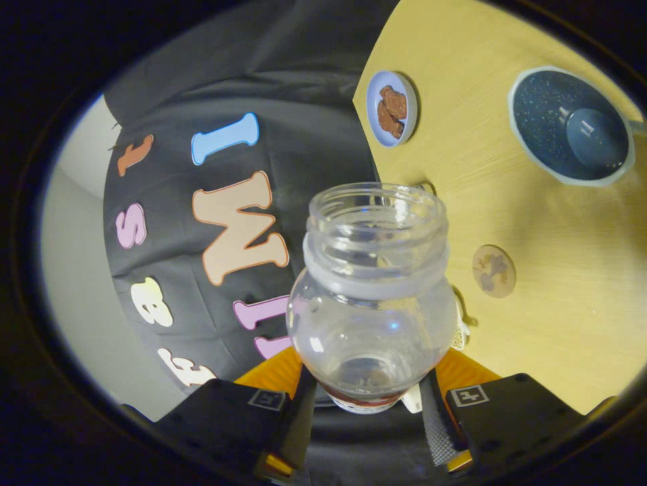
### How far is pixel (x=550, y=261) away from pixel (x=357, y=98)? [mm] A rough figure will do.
672 millimeters

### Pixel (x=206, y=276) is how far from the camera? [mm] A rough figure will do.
717 millimeters

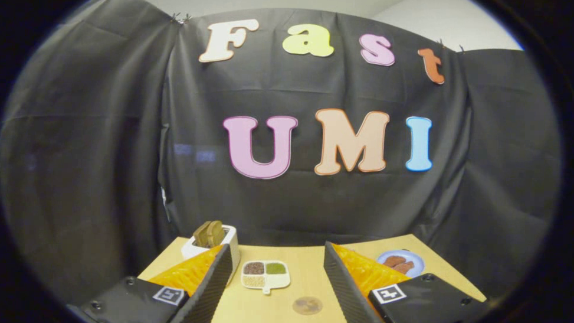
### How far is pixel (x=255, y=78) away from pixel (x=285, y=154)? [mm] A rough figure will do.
412 millimeters

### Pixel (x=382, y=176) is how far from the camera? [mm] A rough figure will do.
839 millimeters

